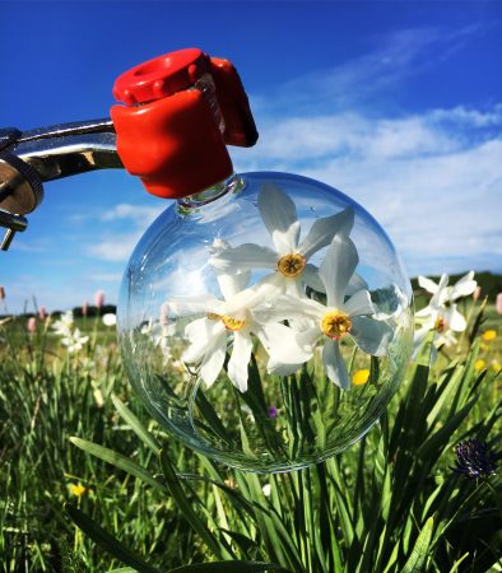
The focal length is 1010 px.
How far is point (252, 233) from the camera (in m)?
0.358
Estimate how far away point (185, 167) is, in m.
0.366
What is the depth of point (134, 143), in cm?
36.5
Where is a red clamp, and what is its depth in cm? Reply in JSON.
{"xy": [181, 121], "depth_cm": 35.7}
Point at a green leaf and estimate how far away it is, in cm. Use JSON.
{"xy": [190, 509], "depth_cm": 39.4}
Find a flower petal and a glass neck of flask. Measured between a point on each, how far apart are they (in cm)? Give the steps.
Flower petal: at (338, 269), depth ≈ 35.2 cm
Glass neck of flask: at (210, 194), depth ≈ 38.5 cm
Difference across the image ≈ 5.4 cm
Depth difference = 38.5 - 35.2 = 3.3 cm
Straight-line distance = √(difference across the image² + depth difference²) = √(5.4² + 3.3²) = 6.3 cm
